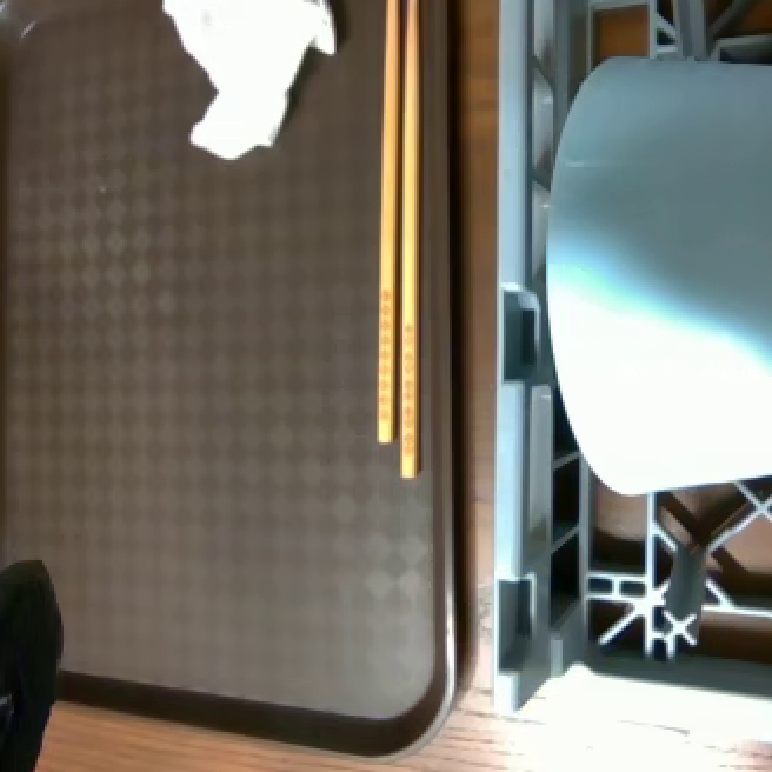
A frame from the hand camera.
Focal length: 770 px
Relative to the gripper, which way, left or right in the camera view, is the tissue's sideways misalignment?
A: left
B: right
A
To make more packing room between the gripper and the tissue, which direction should the tissue be pushed, as seen from the camera, right or left?
A: right
B: left
B
